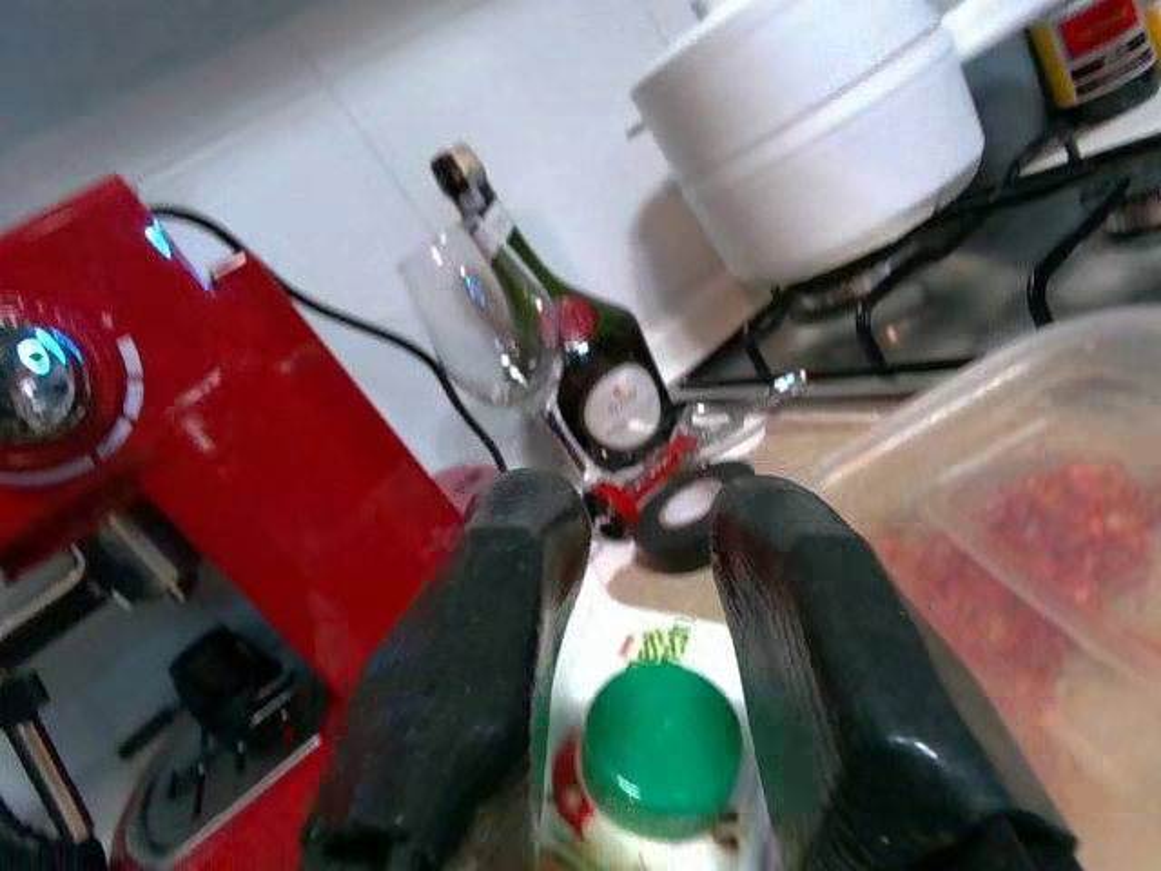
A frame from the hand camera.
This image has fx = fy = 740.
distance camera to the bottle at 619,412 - 0.50 meters
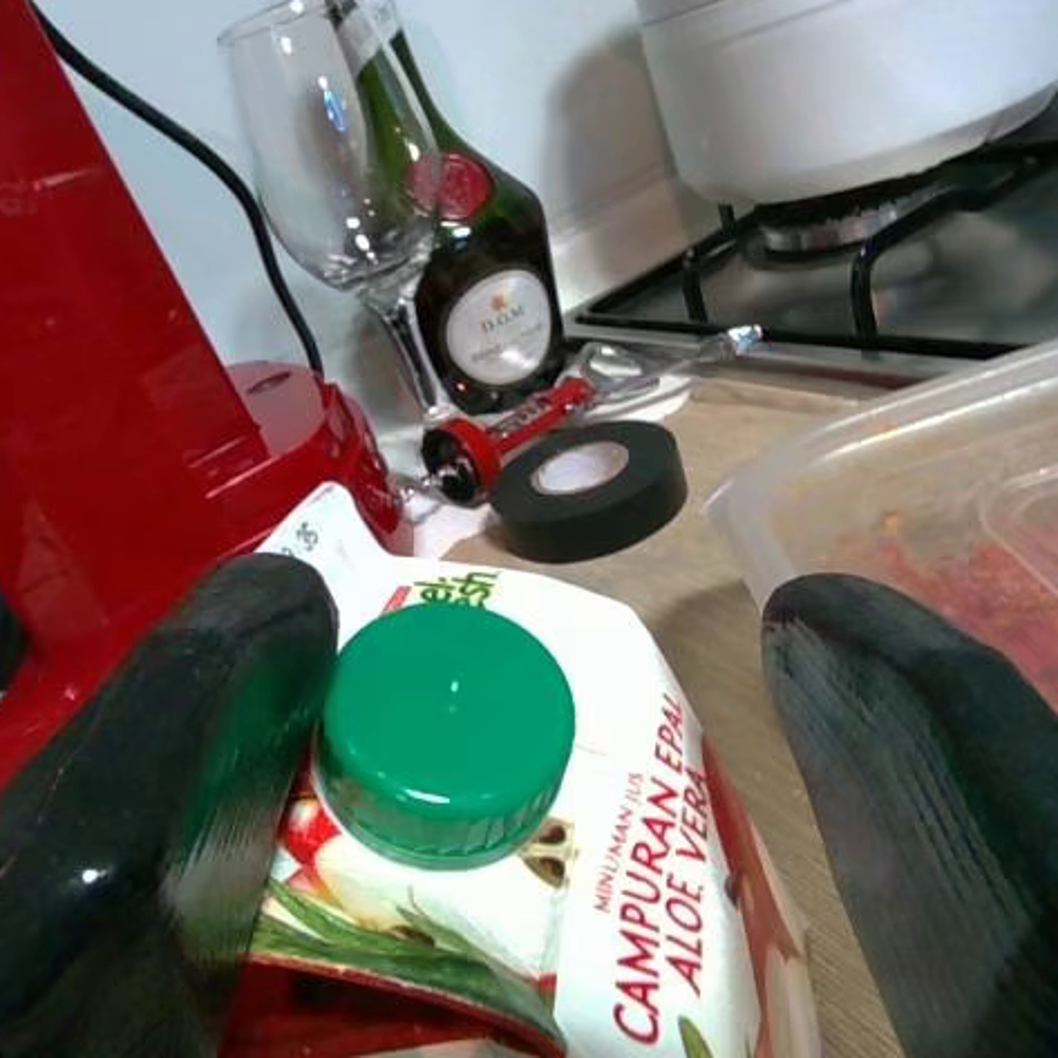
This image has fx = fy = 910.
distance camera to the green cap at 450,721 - 0.09 meters
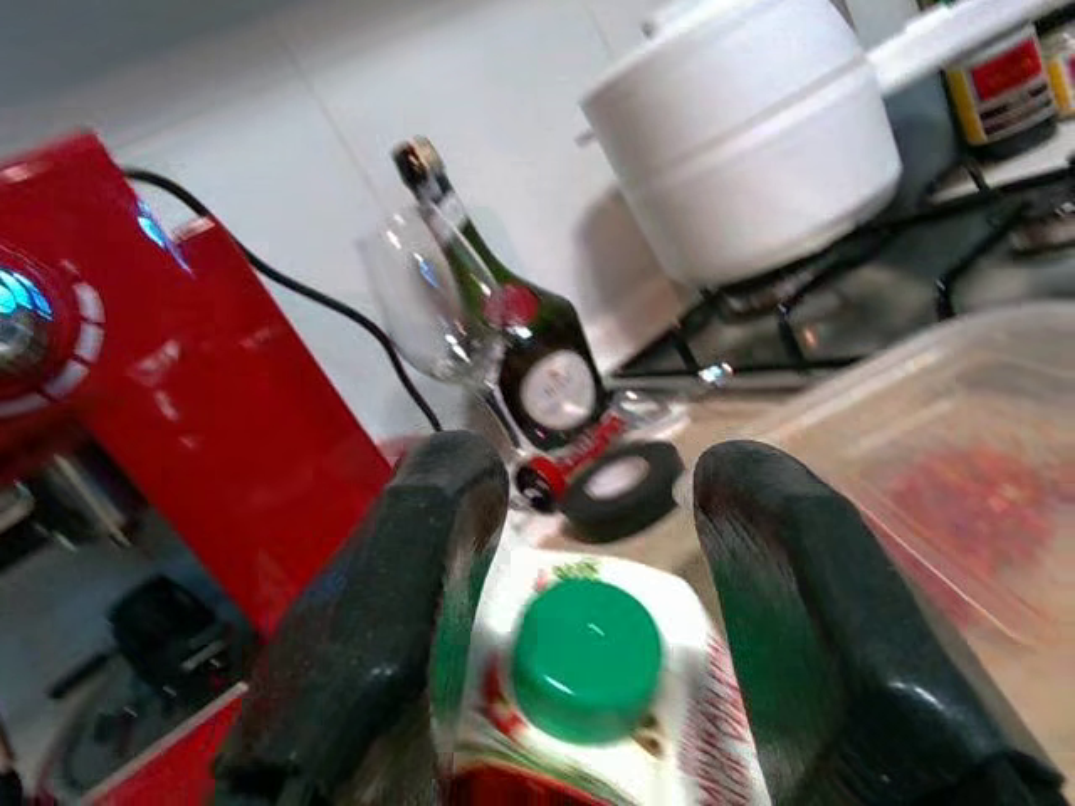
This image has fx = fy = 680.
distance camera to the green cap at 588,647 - 0.11 meters
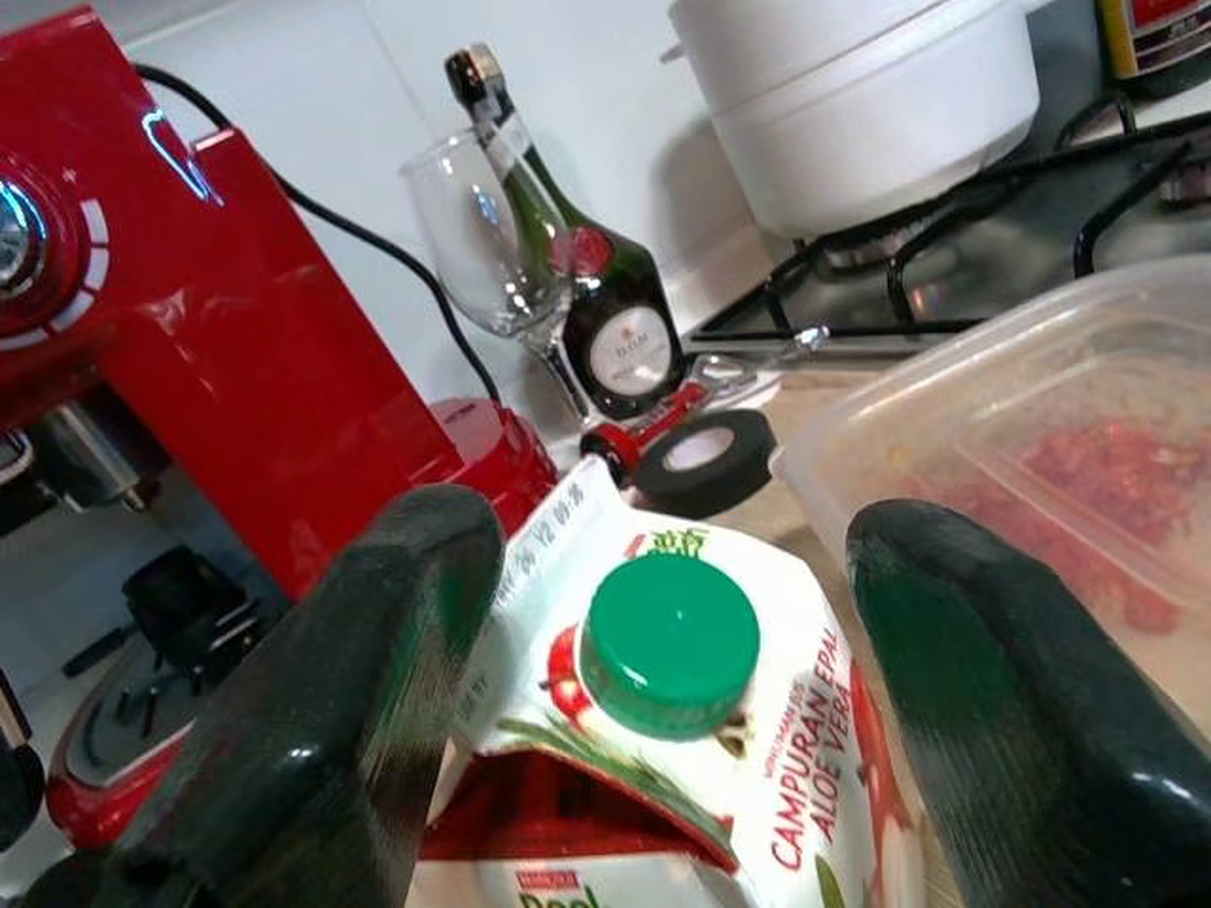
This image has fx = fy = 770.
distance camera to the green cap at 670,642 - 0.11 meters
